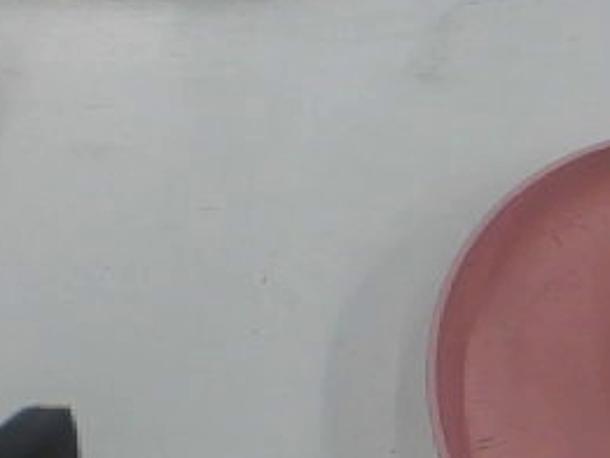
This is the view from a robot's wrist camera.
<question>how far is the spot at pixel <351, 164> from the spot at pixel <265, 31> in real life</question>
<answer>9.1 centimetres</answer>
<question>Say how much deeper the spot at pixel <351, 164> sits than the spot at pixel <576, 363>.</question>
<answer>by 7.3 centimetres</answer>
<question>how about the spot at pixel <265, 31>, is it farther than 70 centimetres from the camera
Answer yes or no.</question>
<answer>No</answer>
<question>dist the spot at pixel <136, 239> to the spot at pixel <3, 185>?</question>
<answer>They're about 6.4 centimetres apart.</answer>
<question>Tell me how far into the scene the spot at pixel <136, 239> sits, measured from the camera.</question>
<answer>It's 45.9 centimetres away.</answer>
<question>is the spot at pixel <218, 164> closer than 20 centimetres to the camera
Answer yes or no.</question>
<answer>No</answer>
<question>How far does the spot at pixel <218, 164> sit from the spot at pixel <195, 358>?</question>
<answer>Somewhere around 9.2 centimetres.</answer>
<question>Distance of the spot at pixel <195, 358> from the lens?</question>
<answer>Roughly 42.2 centimetres from the viewpoint.</answer>
